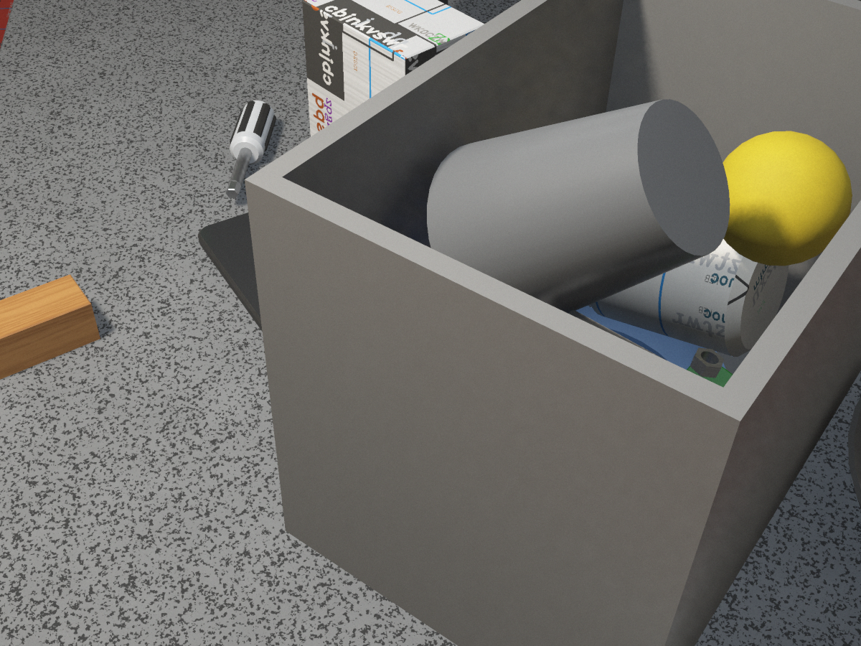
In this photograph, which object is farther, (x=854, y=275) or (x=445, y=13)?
(x=445, y=13)

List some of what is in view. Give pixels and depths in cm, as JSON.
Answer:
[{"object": "nut", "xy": [707, 362], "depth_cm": 47.8}, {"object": "ball", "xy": [785, 197], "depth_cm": 47.4}]

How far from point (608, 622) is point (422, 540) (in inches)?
3.66

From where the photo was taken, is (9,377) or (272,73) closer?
(9,377)

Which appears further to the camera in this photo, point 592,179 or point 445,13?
point 445,13

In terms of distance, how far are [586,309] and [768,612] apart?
0.20 metres

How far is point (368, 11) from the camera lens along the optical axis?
60.3cm

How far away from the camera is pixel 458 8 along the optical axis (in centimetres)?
98.5

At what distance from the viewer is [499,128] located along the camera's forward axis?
1.721 feet

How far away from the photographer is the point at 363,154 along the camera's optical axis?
432mm

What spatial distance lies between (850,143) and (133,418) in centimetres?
42.2

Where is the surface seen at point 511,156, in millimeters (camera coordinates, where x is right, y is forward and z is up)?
(34, 435, 69)

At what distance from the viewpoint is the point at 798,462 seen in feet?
1.79

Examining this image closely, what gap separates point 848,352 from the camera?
510 millimetres

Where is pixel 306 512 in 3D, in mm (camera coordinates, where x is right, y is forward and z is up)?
(-61, 513, -93)

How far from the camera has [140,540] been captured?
21.00 inches

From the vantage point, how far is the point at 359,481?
465 mm

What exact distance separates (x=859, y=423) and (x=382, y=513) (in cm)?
26.2
